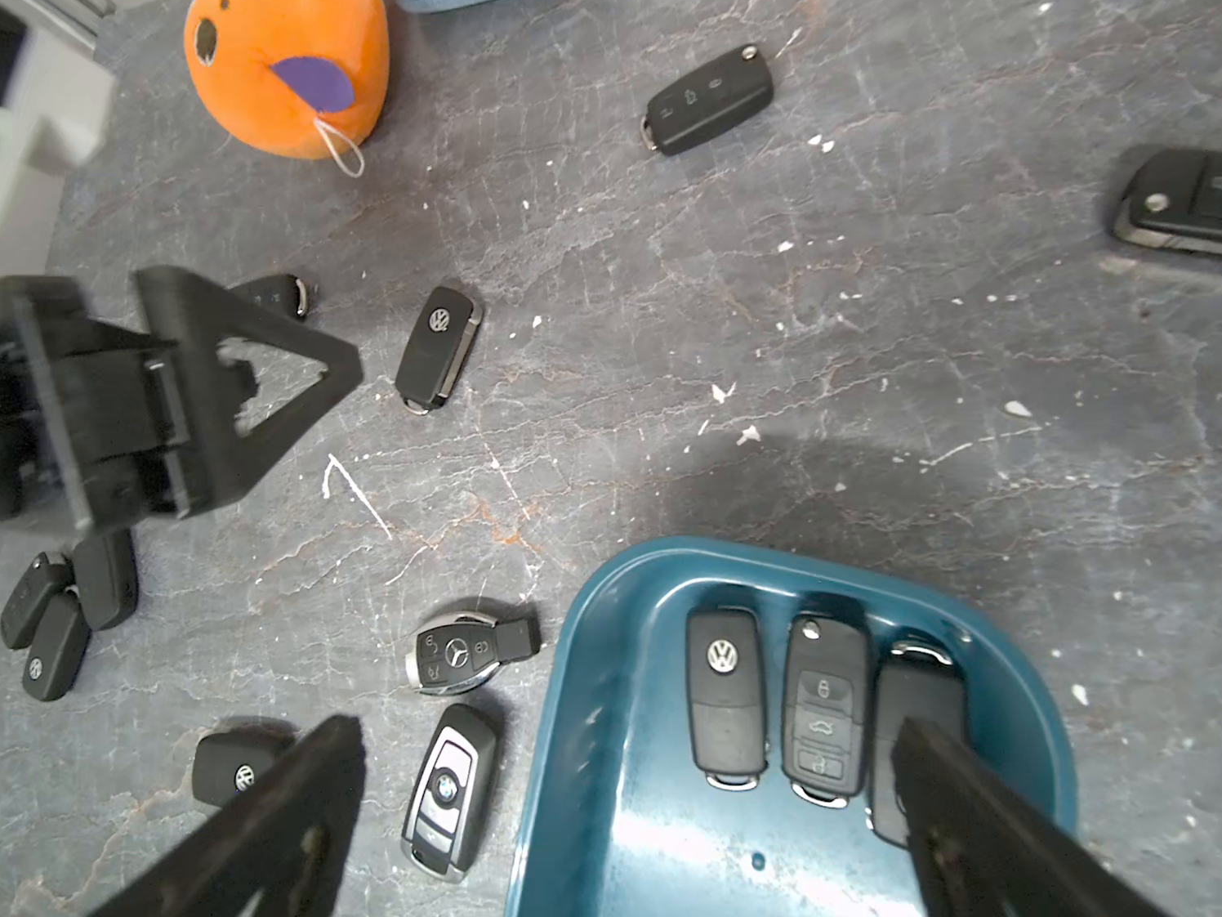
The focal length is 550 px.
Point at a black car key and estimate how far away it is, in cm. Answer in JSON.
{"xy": [728, 87], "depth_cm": 27.6}
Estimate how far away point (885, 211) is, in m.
0.261
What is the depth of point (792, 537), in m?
0.252
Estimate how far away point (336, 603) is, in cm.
32.2
